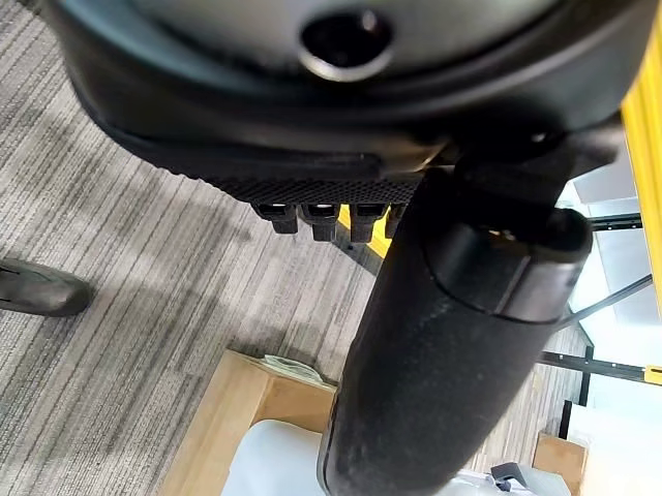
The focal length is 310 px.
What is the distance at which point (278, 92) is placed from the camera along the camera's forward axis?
0.152 feet

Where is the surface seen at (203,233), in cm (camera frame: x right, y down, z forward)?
(-25.8, -5.2, 56.4)

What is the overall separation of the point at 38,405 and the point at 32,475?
102 mm

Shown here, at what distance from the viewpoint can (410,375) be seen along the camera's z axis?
72 millimetres

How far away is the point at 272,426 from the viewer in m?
0.44

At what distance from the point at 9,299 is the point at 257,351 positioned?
372mm

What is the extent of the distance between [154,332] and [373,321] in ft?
1.84

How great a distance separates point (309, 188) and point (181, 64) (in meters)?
0.05

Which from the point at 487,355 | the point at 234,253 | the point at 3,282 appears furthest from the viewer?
the point at 234,253

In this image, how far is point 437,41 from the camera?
0.135 feet

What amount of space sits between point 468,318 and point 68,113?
24.92 inches

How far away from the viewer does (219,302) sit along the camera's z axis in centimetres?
58.2

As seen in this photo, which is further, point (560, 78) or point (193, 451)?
point (193, 451)

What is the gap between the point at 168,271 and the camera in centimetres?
53.3

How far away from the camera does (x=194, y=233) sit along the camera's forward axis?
55.7 centimetres

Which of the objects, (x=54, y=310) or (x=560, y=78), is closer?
(x=560, y=78)

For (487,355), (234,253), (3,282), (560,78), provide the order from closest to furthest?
(560,78) < (487,355) < (3,282) < (234,253)

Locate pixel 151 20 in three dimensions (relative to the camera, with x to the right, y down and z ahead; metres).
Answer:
(-0.025, -0.031, 0.040)

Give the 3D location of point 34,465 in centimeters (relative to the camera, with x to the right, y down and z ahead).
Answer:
(-44.5, 29.0, 43.6)

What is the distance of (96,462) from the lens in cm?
47.9

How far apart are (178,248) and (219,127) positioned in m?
0.56

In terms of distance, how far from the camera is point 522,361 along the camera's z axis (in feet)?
0.22

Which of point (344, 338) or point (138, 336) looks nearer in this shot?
point (138, 336)
